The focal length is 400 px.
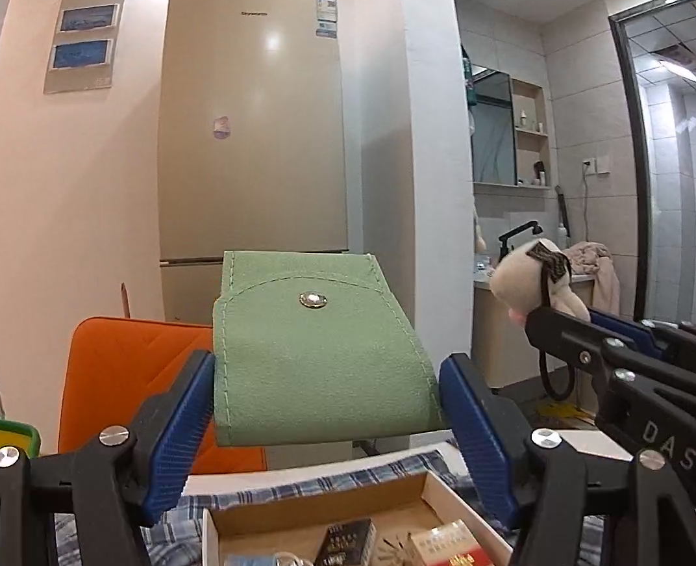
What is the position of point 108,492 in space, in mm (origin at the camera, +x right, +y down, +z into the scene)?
(-44, 40, 57)

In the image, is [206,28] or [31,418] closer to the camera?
[206,28]

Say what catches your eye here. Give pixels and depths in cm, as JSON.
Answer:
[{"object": "small black box", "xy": [343, 541], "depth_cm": 30.4}, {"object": "green felt pouch", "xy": [321, 359], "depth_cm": 12.5}, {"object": "open cardboard box", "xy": [431, 488], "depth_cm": 38.8}, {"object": "tall gold fridge", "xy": [254, 119], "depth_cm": 98.9}]

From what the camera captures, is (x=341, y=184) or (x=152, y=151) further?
(x=152, y=151)

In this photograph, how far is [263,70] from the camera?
3.209 ft

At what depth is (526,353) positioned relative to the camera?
151.5 cm

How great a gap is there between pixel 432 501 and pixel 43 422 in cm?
173.9

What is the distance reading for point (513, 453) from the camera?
0.074m

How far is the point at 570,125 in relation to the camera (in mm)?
1873

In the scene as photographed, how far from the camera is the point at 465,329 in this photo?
137.9cm

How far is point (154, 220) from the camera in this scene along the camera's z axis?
1383 millimetres

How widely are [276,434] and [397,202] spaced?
1327mm

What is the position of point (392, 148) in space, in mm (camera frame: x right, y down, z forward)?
(164, -480, 1374)

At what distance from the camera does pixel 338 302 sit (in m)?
0.146

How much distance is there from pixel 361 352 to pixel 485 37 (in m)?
2.267

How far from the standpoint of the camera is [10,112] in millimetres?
1098

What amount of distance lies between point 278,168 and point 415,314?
64.0 centimetres
